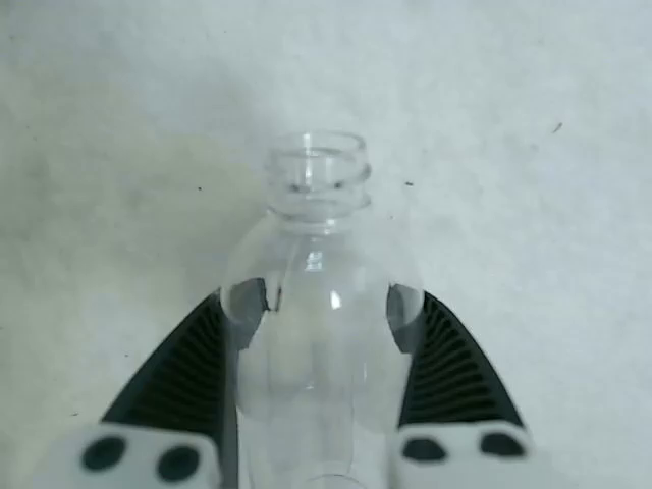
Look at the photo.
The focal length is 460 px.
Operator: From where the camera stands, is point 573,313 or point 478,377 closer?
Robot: Point 478,377
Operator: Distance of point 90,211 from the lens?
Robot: 14.3 centimeters
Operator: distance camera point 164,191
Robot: 13.9 centimeters
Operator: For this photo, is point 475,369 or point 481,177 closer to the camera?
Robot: Point 475,369
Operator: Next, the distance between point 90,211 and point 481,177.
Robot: 11.9 centimeters
